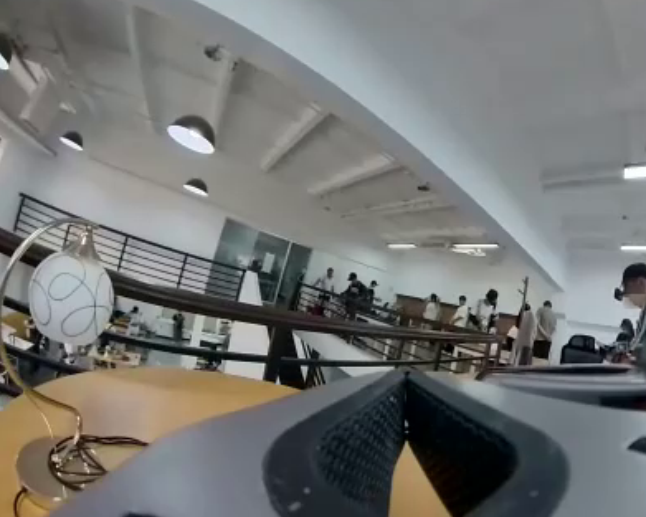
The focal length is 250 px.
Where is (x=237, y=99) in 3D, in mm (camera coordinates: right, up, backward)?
(-1569, 2614, -3906)

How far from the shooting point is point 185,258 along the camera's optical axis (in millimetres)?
5548

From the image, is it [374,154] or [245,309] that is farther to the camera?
[374,154]

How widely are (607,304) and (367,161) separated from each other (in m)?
5.690

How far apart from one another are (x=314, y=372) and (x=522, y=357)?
13.238 feet

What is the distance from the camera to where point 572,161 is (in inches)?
84.76

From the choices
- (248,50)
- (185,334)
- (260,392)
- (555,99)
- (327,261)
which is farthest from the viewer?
(327,261)

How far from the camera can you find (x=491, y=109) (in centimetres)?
202.6

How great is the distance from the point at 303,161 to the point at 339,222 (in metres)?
2.005

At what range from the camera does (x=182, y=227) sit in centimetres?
556.8

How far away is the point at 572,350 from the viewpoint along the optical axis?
66.31 inches

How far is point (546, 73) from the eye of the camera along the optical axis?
1.427 m

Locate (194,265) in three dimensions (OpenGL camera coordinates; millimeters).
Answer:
(-2897, -149, -5648)

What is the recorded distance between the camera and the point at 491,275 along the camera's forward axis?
485.8cm

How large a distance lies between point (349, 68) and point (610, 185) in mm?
4023

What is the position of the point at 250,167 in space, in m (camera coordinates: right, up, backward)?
(-1.797, 2.138, -5.966)

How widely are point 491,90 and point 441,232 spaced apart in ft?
12.871

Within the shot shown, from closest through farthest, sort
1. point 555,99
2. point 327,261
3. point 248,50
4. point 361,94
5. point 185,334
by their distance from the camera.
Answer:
point 248,50, point 361,94, point 555,99, point 185,334, point 327,261

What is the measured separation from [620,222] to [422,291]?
4594 millimetres

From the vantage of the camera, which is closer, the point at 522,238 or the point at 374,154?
the point at 522,238

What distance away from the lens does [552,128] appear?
6.306ft

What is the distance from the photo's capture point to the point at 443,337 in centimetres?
174.0

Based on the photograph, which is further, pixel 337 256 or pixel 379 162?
pixel 337 256
